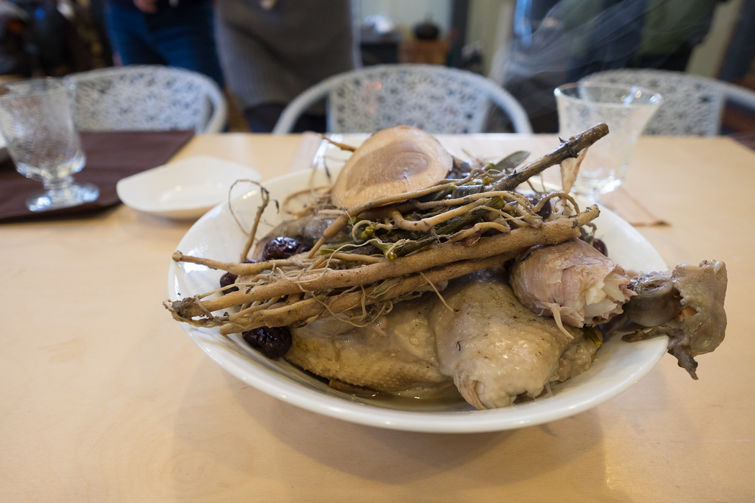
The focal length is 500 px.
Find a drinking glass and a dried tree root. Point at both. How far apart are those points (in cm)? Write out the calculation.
Drinking glass: at (618, 121), depth ~ 43.6 cm
Dried tree root: at (390, 269), depth ~ 26.3 cm
Offset in the image plane ~ 23.8 cm
Depth offset = 43.6 - 26.3 = 17.3 cm
Distance = sqrt(offset in the image plane**2 + depth offset**2) = sqrt(23.8**2 + 17.3**2) = 29.4 cm
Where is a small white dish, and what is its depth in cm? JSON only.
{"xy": [183, 187], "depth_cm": 54.9}
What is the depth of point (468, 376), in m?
0.251
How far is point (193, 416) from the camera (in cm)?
29.7
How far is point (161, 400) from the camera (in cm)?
30.8
